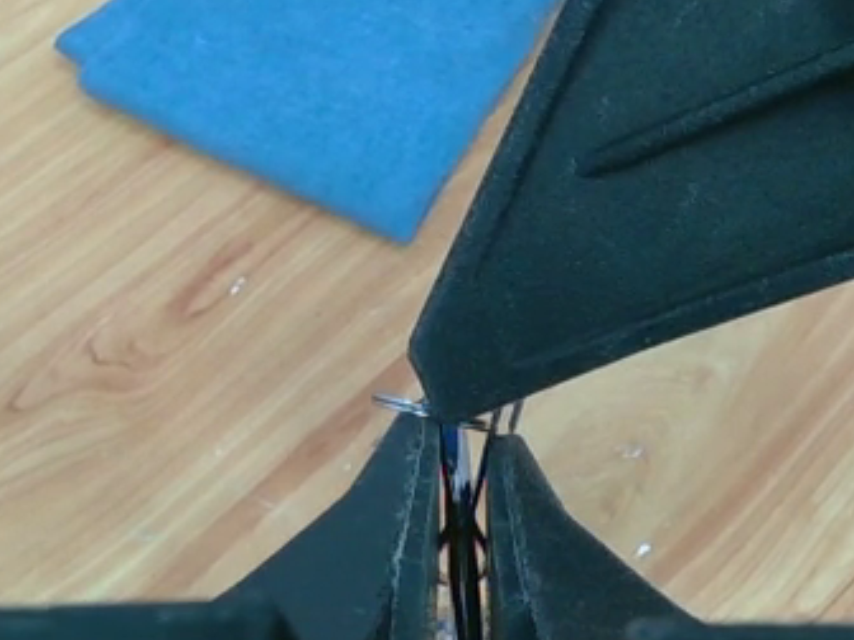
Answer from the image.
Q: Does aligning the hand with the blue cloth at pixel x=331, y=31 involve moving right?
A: no
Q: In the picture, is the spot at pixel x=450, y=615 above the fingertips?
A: no
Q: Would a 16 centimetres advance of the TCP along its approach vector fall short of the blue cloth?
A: yes
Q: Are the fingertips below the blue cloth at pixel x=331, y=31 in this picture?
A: yes
